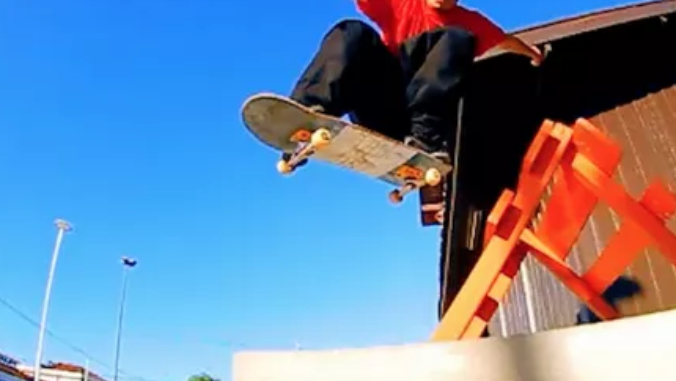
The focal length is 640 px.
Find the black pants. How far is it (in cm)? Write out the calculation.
Pixel: (390, 81)
Opposite edges: (302, 74), (458, 85)
Size in pixels = √((458 − 302)² + (85 − 74)²) = 156 px
Physical size ≈ 59.8 cm
Distance from the camera = focal length × physical size / size in pixels = 640 × 59.8 / 156 = 245.3 cm
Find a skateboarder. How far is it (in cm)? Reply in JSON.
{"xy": [398, 51], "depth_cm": 250.1}
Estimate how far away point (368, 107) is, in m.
2.454
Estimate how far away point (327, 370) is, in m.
1.478
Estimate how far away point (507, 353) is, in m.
1.502
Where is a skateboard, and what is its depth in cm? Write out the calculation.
Pixel: (341, 147)
Opposite edges: (241, 107), (437, 184)
Size in pixels = √((437 − 241)² + (184 − 107)²) = 211 px
Physical size ≈ 73.5 cm
Distance from the camera = focal length × physical size / size in pixels = 640 × 73.5 / 211 = 222.9 cm
